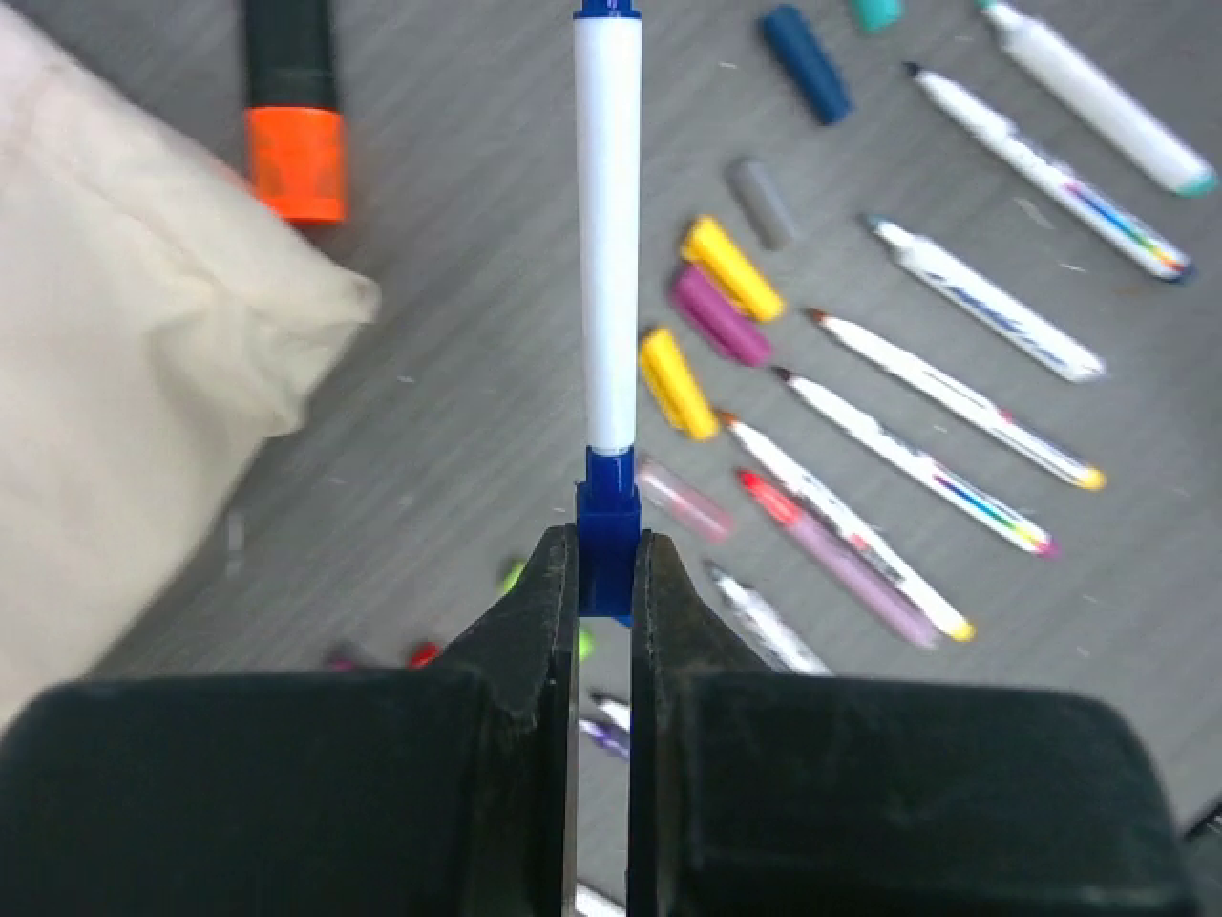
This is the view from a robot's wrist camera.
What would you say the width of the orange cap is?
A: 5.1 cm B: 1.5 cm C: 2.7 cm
C: 2.7 cm
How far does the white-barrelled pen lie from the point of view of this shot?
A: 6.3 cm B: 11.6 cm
B: 11.6 cm
